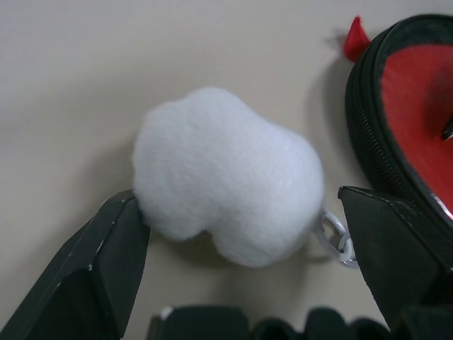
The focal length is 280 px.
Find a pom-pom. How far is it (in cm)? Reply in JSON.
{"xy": [226, 184], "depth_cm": 7.7}
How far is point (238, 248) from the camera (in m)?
0.084
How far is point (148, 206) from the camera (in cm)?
7.7
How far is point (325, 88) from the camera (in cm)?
15.5
